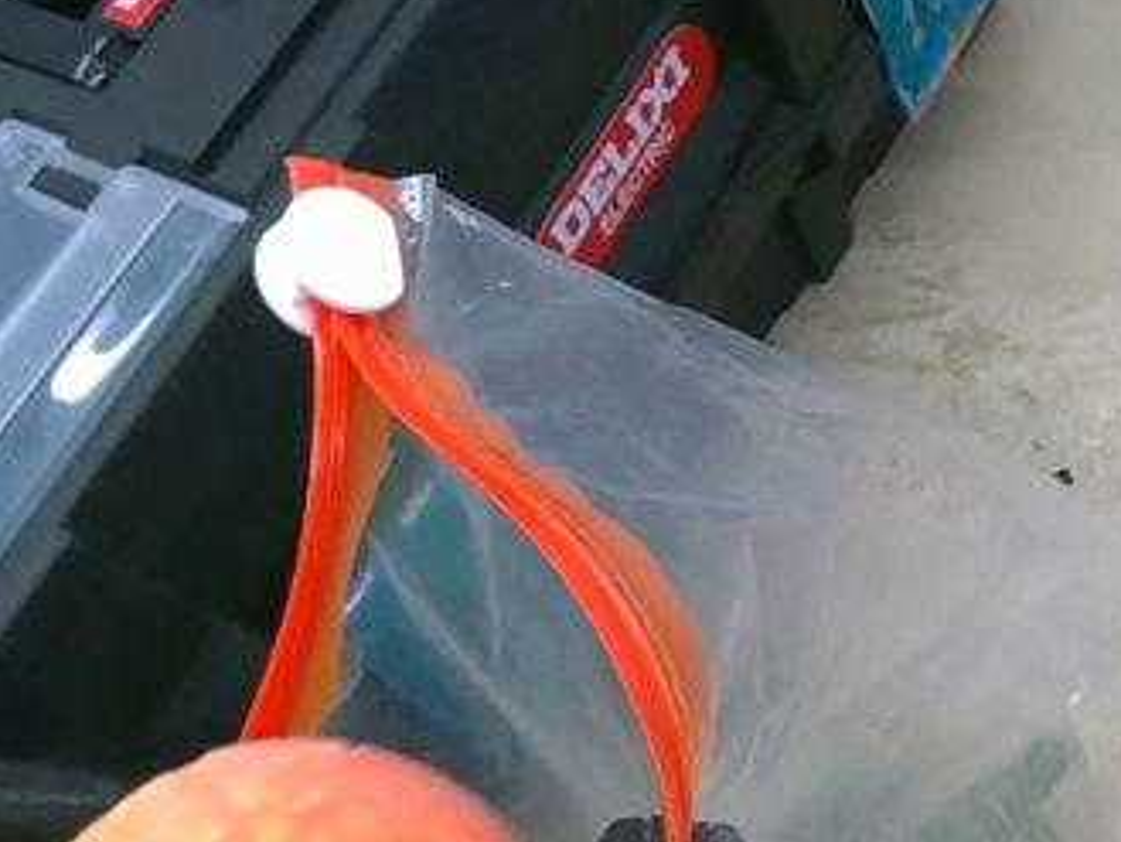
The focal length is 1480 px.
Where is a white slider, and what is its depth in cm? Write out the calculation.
Pixel: (328, 257)
Opposite edges: (256, 279), (396, 235)
Size in the image = √((396 − 256)² + (279 − 235)²) = 147 px
True size ≈ 1.6 cm
Depth = focal length × true size / size in the image = 1480 × 1.6 / 147 = 16.1 cm
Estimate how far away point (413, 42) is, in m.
0.312
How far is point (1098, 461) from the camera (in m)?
0.445
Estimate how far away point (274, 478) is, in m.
0.312
